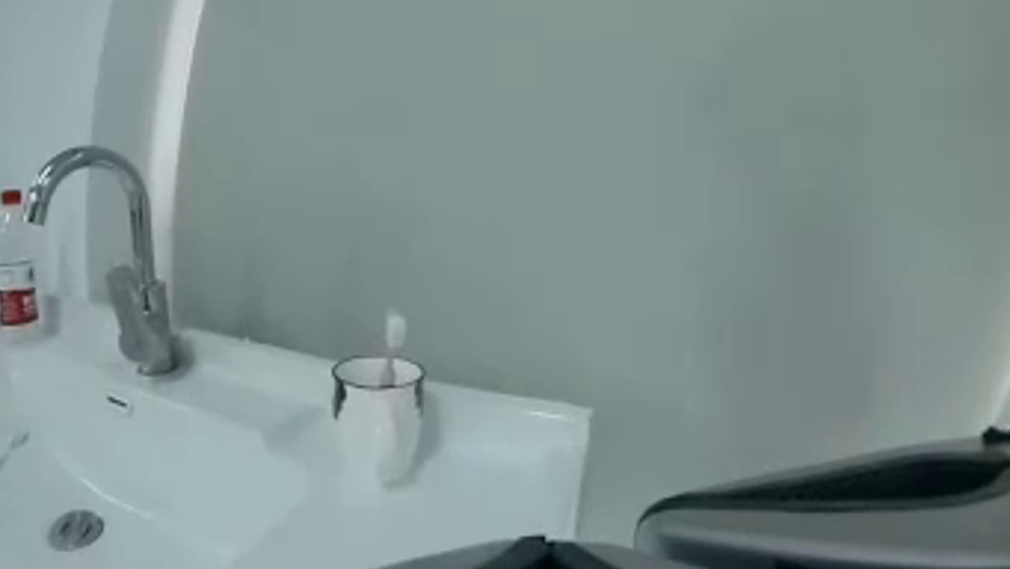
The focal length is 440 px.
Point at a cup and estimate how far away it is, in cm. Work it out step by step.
Pixel: (374, 416)
Endpoints: (336, 420), (422, 420)
Size in the image = 422 - 336 = 86 px
Physical size ~ 6.9 cm
Depth = focal length * physical size / size in the image = 440 * 6.9 / 86 = 35.3 cm
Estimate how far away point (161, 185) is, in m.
0.618
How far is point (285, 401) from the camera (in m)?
0.435
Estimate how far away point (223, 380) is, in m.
0.451
